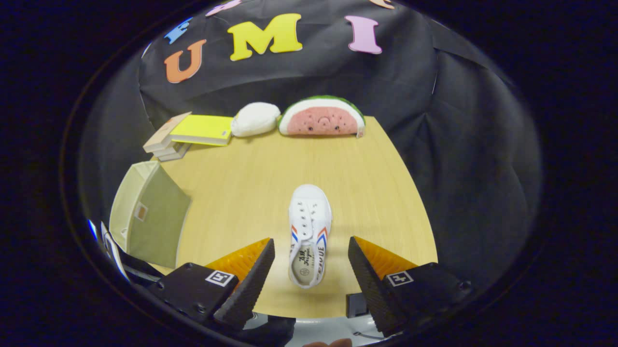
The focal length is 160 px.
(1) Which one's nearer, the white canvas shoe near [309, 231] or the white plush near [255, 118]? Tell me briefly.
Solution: The closer one is the white canvas shoe.
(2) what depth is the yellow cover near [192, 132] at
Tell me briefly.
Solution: It's about 17.0 in away.
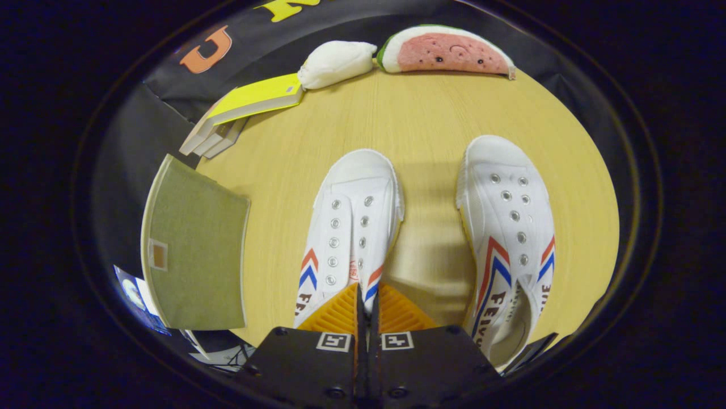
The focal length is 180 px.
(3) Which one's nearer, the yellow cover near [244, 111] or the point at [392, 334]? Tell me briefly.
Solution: The closer one is the point at [392, 334].
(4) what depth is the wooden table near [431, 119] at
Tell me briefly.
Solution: It's about 8.0 in away.
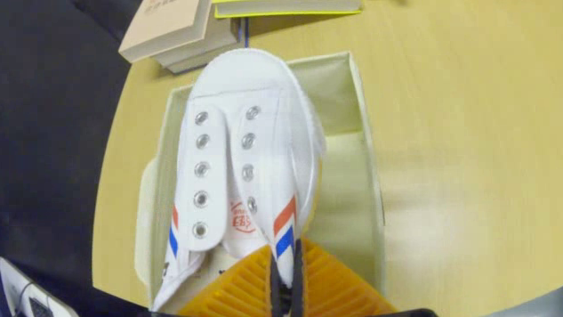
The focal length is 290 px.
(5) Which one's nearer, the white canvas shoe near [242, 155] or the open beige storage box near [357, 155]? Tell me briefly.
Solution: The closer one is the white canvas shoe.
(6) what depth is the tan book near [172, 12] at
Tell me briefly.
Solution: It's about 15.5 in away.
